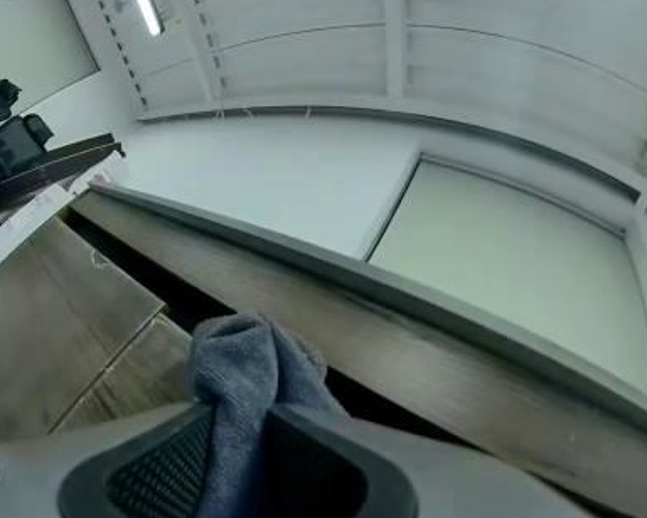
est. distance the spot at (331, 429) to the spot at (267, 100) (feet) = 8.3
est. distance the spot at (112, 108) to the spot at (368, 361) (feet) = 14.0
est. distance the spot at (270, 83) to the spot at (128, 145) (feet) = 5.9
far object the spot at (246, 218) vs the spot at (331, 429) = spot at (246, 218)
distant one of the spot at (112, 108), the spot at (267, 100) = spot at (112, 108)
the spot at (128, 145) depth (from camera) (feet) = 7.4
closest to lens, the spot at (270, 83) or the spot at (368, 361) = spot at (368, 361)
